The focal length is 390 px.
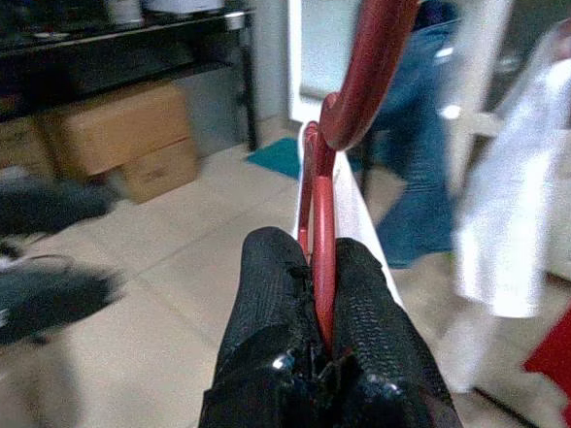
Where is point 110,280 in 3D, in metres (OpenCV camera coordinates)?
(-0.073, 0.028, 0.162)

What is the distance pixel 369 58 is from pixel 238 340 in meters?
0.05

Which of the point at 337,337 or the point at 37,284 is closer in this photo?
the point at 337,337

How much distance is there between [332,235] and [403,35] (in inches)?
1.52

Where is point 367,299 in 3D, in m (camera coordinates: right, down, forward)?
(0.014, 0.015, 0.068)

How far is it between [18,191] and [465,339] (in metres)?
0.77

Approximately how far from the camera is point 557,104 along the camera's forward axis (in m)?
0.50

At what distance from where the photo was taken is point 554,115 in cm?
50.1

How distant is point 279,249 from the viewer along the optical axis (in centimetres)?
8.1

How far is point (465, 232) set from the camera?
2.078 ft

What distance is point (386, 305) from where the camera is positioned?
0.07 metres

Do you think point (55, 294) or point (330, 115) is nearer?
point (330, 115)

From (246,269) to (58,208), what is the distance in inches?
5.60

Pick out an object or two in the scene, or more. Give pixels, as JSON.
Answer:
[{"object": "red hanger", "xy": [326, 224]}]

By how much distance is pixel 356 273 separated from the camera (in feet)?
0.24

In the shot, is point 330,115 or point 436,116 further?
point 436,116

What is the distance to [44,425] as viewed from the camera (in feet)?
2.87

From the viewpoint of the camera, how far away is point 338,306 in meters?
0.07
